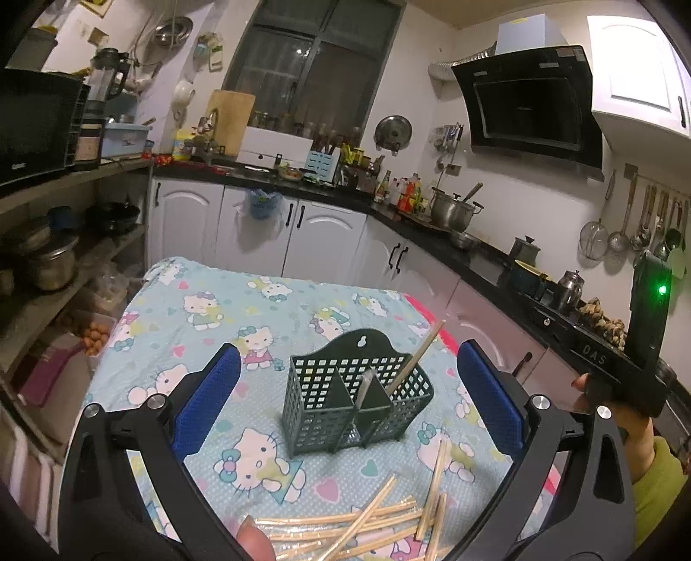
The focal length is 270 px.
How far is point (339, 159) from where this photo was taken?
6.095 feet

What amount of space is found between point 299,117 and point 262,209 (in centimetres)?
97.3

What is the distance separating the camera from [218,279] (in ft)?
2.035

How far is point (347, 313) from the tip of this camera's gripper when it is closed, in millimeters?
531

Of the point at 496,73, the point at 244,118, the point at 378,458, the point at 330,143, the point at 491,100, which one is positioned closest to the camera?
the point at 378,458

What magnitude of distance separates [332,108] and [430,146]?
2.736ft

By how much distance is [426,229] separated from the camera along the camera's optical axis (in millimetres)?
1167

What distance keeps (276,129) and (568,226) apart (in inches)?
75.28

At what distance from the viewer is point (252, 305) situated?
0.575 m

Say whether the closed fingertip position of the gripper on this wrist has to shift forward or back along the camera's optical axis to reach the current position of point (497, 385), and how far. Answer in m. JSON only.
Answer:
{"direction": "back", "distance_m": 0.053}

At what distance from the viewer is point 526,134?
96.2 cm

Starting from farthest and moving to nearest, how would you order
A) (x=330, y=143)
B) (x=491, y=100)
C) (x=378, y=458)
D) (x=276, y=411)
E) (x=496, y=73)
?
(x=330, y=143) > (x=491, y=100) > (x=496, y=73) > (x=276, y=411) > (x=378, y=458)

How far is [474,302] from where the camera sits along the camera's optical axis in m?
0.756

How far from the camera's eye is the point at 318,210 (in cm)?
144.1

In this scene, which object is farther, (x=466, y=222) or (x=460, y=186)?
(x=460, y=186)

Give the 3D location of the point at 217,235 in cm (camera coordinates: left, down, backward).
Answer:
(69.5, -21.7, -132.7)

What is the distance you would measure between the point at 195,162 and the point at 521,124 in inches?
74.27

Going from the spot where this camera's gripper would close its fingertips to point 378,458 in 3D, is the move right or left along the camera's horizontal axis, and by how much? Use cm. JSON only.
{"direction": "right", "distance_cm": 4.8}

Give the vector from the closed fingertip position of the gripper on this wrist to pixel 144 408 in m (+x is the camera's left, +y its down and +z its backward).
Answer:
(0.060, 0.006, 0.075)

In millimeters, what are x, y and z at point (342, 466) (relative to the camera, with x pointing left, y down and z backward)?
(4, 253, -286)

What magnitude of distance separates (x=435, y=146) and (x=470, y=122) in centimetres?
53.9

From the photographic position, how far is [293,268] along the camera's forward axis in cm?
155.7

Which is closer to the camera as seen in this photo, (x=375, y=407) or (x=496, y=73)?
(x=375, y=407)

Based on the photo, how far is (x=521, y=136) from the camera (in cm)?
99.6

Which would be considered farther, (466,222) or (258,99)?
(258,99)

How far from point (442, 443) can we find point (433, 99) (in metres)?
2.378

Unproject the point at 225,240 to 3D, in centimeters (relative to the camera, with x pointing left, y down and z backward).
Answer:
(66.0, -19.3, -135.4)
